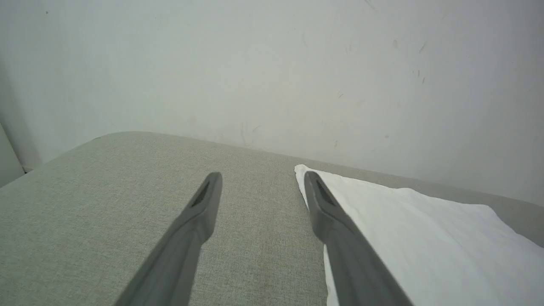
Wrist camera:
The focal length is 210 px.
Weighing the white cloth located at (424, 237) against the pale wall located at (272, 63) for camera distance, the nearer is the white cloth.
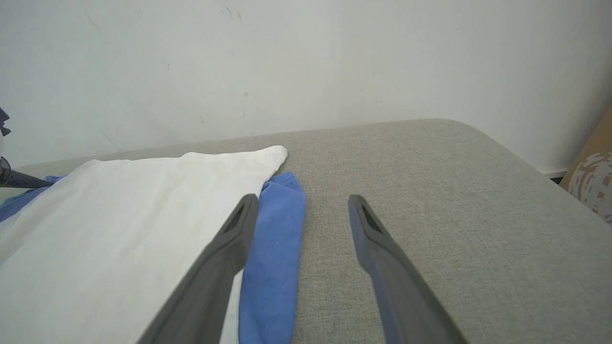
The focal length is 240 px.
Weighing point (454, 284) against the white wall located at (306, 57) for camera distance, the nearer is point (454, 284).
